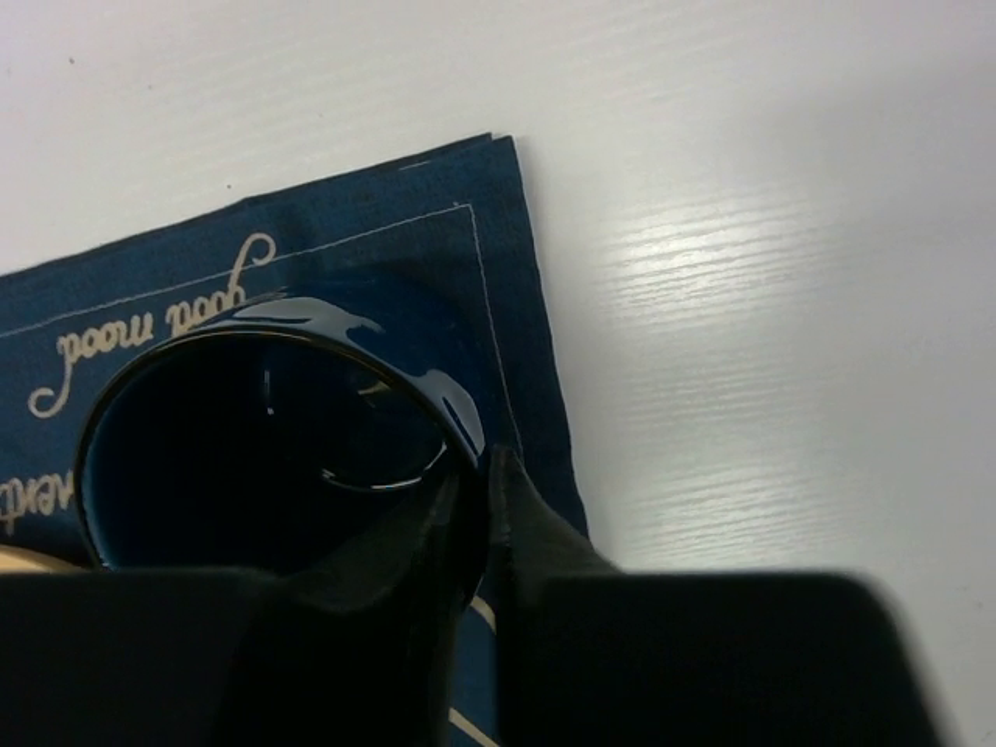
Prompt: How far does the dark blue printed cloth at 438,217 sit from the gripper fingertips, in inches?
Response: 3.6 in.

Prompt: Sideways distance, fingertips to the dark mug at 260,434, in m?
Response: Left by 0.071 m.

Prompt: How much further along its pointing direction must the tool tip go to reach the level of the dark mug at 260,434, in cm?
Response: 3.1 cm.

